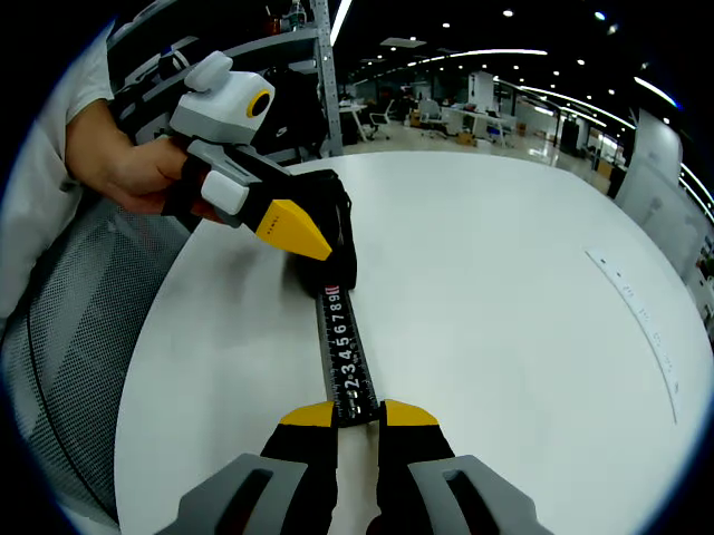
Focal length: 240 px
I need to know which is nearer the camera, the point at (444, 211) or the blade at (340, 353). blade at (340, 353)
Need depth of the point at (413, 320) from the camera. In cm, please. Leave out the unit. 17.6
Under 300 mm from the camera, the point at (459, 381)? yes
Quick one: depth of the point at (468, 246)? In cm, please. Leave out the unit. 23.6
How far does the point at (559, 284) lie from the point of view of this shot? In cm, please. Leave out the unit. 18.0
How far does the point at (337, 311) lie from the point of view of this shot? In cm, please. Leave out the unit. 16.8
